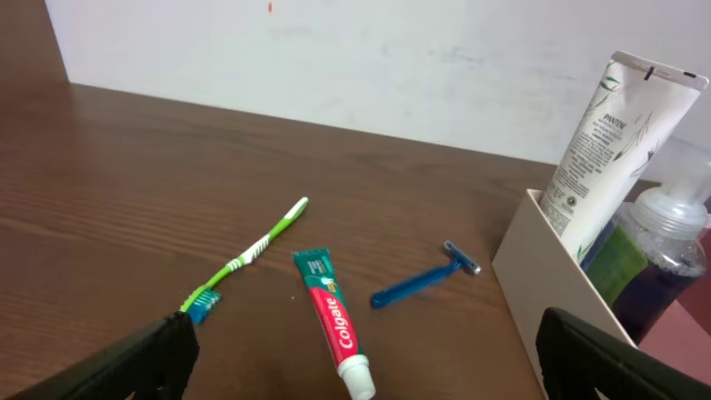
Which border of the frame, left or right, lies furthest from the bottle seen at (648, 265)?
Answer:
left
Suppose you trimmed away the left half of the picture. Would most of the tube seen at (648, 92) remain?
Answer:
yes
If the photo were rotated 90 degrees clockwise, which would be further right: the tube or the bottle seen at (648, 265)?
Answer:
the tube
